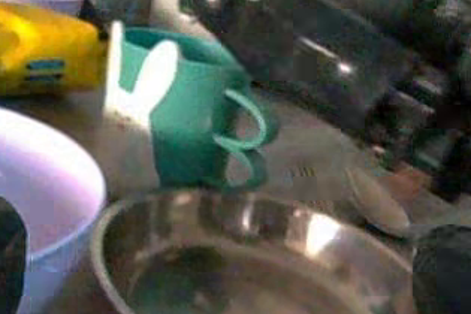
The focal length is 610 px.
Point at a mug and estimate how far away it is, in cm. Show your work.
Position in the image: (178, 88)
Endpoints: (105, 107), (275, 121)
Span in the image = sqrt((275 - 105)**2 + (121 - 107)**2) = 171 px
Real span ~ 9.3 cm
Distance = focal length * real span / span in the image = 610 * 9.3 / 171 = 33.2 cm
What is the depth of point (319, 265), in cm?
31.2
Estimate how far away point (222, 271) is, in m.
0.297
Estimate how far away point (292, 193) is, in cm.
41.2
